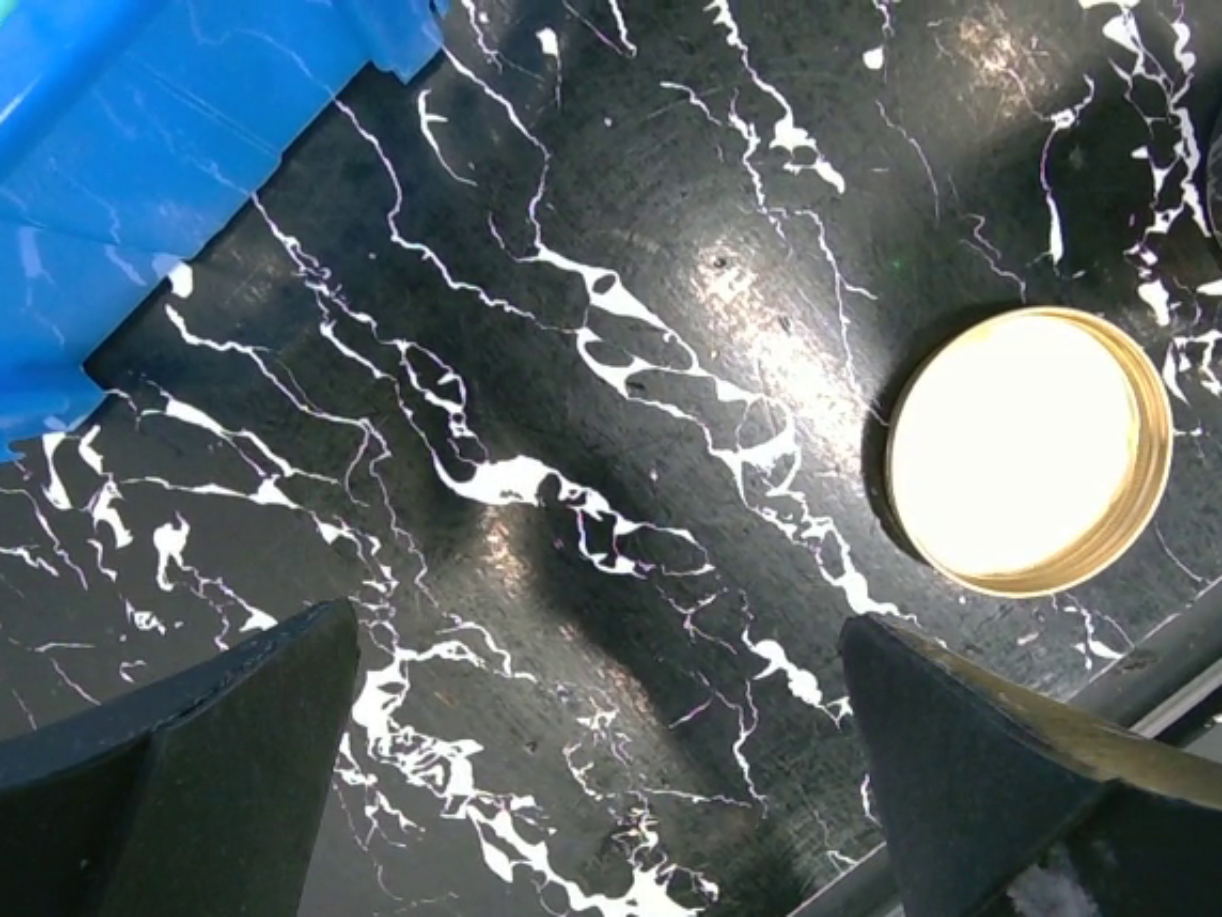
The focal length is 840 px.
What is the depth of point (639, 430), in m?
0.248
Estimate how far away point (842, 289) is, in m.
0.243
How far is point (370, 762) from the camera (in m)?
0.266
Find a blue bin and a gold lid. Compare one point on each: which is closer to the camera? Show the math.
Blue bin: at (103, 137), depth ≈ 15.7 cm
Gold lid: at (1032, 428), depth ≈ 25.3 cm
Depths: 15.7 < 25.3
Closer to the camera: blue bin
